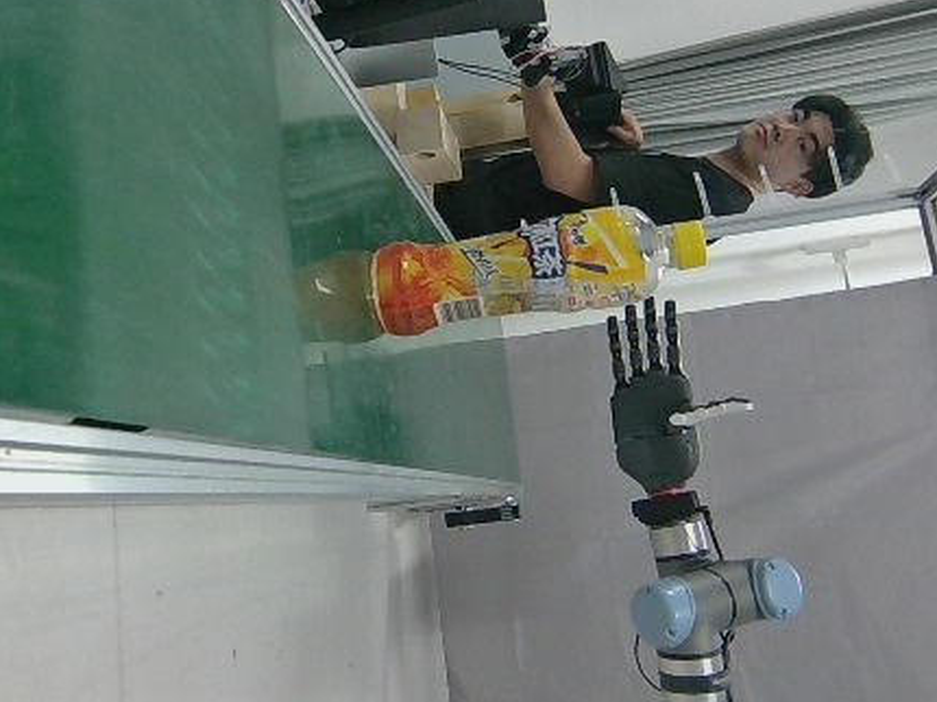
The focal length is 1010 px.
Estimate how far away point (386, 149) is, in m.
0.809
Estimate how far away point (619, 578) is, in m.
1.665
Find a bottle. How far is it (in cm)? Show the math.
Position in the image: (463, 277)
Opposite edges: (532, 223), (544, 310)
Size in the image = sqrt((544 - 532)^2 + (310 - 223)^2) = 88 px
Real size ≈ 6.4 cm
Distance from the camera = focal length * real size / size in the image = 1010 * 6.4 / 88 = 73.5 cm
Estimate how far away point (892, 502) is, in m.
1.577
